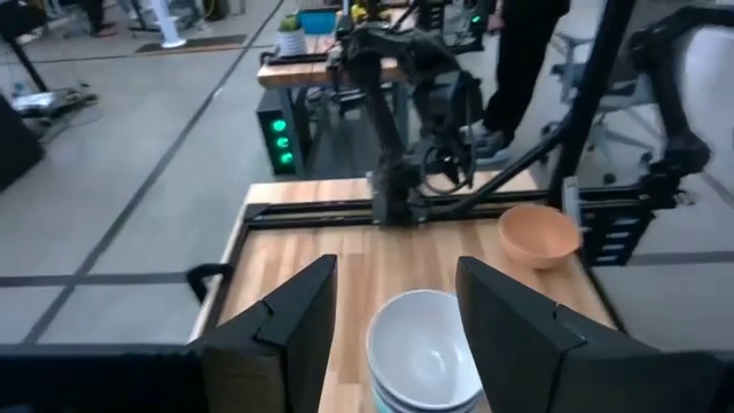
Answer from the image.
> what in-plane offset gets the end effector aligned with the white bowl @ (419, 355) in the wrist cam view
5.6 cm right, then 30.0 cm down
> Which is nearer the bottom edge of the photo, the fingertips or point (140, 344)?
point (140, 344)
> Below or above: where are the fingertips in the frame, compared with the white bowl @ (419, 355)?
above
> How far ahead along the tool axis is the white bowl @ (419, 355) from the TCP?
30.7 cm
